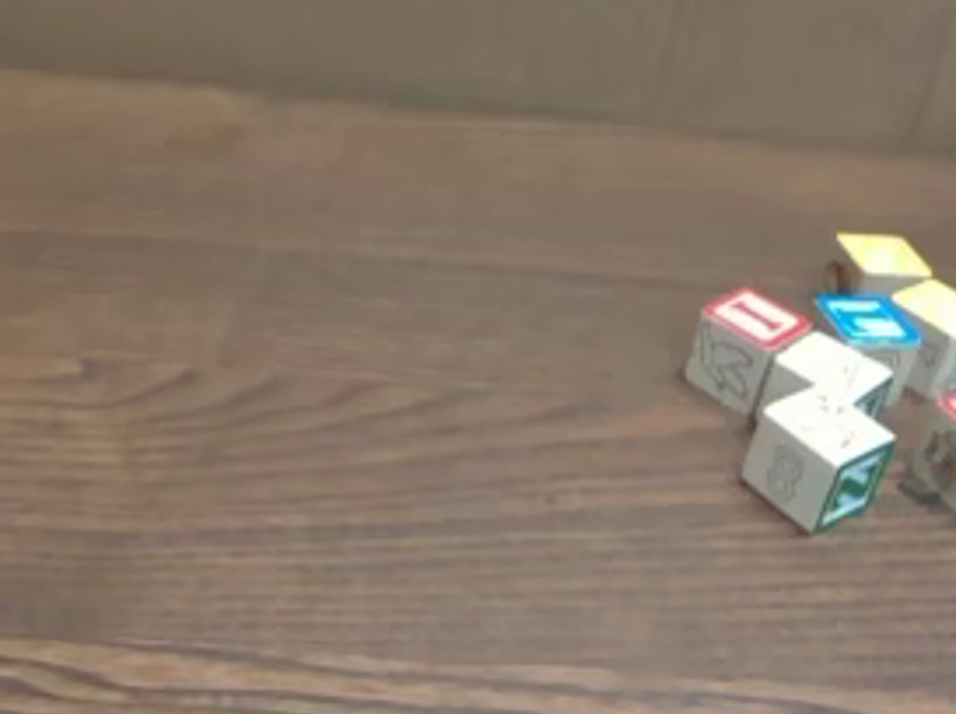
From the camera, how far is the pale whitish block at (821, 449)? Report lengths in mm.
349 mm
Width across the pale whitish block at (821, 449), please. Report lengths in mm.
44 mm
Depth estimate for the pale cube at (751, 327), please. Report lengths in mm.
404 mm
